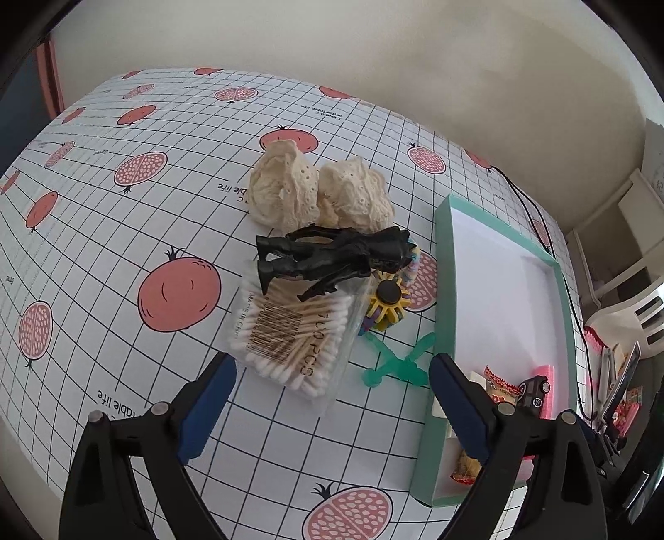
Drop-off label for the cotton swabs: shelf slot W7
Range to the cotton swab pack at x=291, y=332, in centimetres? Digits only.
14

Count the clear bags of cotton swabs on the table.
one

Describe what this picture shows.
A gripper reaches over a table with a white grid and fruit-print cover, holding a bag of cotton swabs, a black figure, a cream ruffled fabric item, small toys and a green-rimmed box.

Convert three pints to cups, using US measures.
6 cups

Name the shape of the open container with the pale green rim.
rectangular

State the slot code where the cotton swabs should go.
W7

